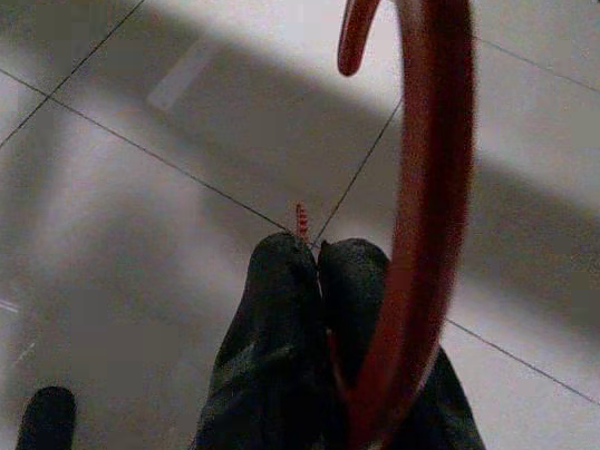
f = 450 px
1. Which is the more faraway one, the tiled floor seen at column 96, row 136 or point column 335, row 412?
tiled floor seen at column 96, row 136
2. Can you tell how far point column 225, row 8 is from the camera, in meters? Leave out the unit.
0.91
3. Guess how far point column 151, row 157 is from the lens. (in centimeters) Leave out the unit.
80
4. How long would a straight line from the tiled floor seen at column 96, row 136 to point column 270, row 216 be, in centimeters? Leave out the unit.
36
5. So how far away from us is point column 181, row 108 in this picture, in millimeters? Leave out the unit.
838
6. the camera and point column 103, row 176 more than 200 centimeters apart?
nope
